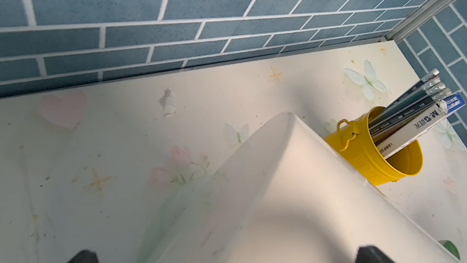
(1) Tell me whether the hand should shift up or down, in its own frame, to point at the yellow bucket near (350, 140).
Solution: Down
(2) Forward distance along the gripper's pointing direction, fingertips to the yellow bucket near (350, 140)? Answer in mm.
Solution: 247 mm
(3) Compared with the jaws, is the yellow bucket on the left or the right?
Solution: Right
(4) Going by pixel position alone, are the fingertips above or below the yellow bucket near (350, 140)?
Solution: Below
